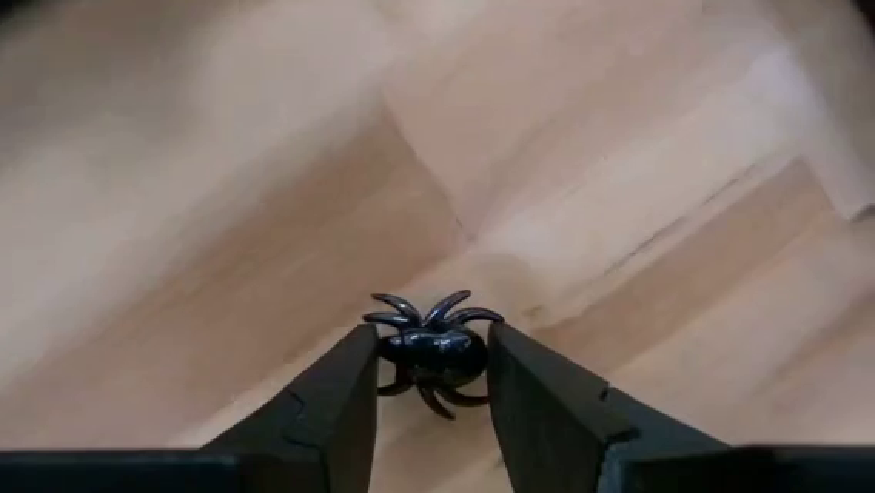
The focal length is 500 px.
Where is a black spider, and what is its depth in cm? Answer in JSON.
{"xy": [438, 352], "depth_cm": 10.3}
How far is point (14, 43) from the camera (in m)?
0.109
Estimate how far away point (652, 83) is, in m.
0.110
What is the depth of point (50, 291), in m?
0.114
